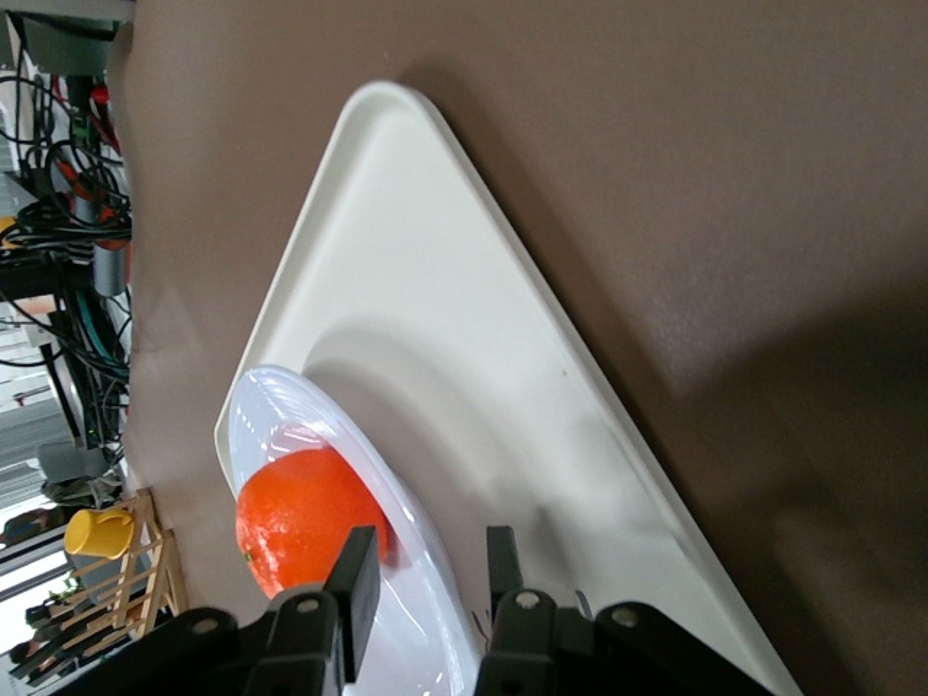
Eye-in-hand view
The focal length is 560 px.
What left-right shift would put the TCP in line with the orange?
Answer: Left: 62 mm.
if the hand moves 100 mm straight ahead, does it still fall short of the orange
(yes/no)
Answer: No.
